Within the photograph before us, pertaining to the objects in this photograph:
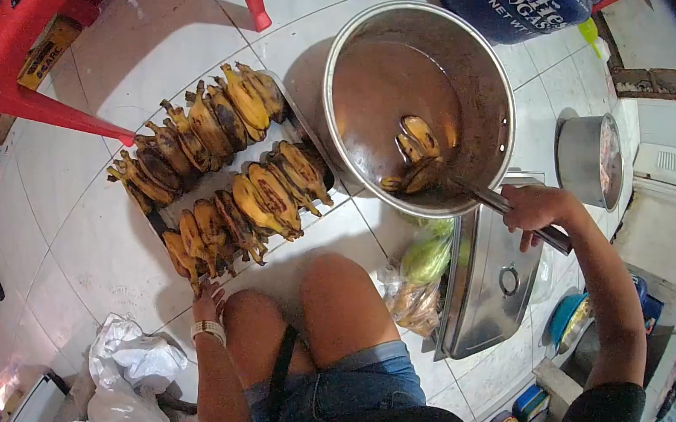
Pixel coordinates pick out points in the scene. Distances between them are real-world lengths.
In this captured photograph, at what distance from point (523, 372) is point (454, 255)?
1012 mm

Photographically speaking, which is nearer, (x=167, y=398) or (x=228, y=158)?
(x=228, y=158)

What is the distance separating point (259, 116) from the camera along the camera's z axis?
0.381 meters

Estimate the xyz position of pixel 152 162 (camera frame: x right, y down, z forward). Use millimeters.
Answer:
(-312, -87, 359)

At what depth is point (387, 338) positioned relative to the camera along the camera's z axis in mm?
402

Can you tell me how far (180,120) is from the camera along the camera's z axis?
0.342 m

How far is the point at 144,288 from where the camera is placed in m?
0.490

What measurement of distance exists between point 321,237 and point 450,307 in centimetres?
35.9

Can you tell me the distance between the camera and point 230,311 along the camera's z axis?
45.9cm

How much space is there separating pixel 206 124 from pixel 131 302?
0.499 m

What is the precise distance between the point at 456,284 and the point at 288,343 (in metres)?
0.392

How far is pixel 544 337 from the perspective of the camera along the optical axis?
2.737ft

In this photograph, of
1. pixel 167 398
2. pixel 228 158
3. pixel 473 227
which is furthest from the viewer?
pixel 167 398

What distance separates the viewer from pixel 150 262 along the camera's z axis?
0.493 metres

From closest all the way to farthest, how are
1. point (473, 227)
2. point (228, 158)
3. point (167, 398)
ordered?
point (228, 158)
point (473, 227)
point (167, 398)

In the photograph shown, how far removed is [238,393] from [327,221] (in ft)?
1.247

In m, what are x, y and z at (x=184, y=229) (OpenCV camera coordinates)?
(-0.264, 0.028, 0.396)

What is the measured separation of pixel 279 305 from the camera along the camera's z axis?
48.1 cm

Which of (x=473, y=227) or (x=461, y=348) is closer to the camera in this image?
(x=473, y=227)

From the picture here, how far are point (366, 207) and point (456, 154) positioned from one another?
8.84 inches

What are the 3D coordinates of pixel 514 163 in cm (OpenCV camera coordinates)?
(51.6, -14.6, 63.1)

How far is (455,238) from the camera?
0.530 meters
